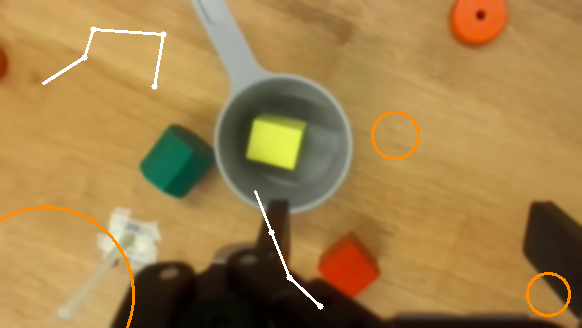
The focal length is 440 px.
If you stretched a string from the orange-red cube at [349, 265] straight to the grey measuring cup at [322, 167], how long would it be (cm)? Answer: 7.4 cm
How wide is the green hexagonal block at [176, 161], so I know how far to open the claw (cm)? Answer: 3.9 cm
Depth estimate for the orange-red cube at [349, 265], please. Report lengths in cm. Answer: 30.9 cm
